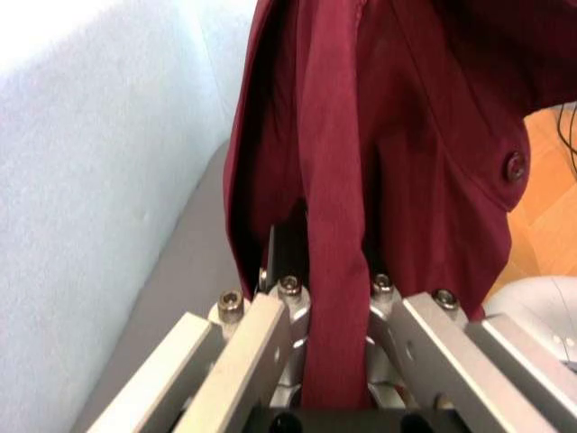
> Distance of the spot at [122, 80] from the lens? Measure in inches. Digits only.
20.4
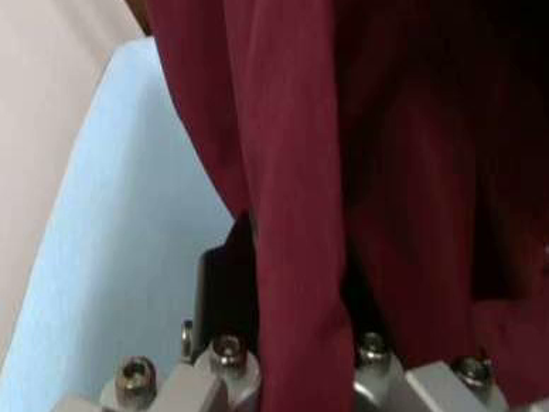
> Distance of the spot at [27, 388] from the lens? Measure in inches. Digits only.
18.1
